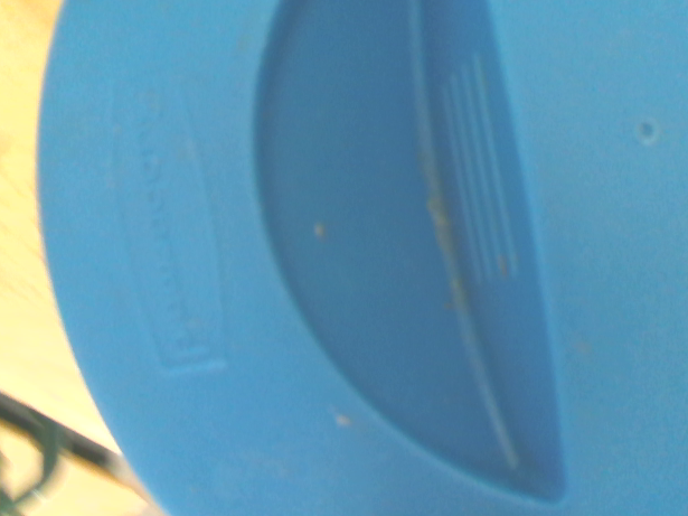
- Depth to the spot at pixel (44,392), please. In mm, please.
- about 499 millimetres
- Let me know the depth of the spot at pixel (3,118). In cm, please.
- about 39.2 centimetres
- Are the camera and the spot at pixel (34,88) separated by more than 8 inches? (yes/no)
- yes
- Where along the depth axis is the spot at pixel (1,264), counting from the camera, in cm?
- about 44.1 centimetres
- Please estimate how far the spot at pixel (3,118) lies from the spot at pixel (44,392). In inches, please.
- about 8.2 inches
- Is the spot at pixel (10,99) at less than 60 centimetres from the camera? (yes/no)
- yes
